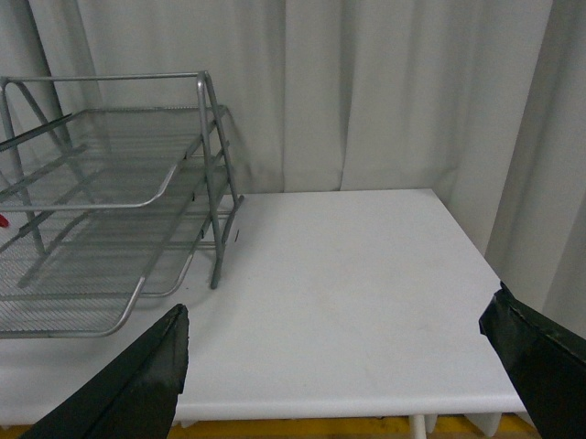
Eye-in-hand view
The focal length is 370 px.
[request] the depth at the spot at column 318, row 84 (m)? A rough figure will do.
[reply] 0.63 metres.
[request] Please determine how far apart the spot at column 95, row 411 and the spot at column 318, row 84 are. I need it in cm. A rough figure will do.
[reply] 64 centimetres.
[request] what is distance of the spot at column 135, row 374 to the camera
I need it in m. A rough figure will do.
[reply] 0.07 metres.
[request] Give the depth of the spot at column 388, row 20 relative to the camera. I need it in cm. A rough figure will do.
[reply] 58 centimetres.
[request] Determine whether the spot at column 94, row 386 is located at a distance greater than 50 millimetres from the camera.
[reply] Yes.
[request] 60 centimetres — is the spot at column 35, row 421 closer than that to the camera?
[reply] Yes.
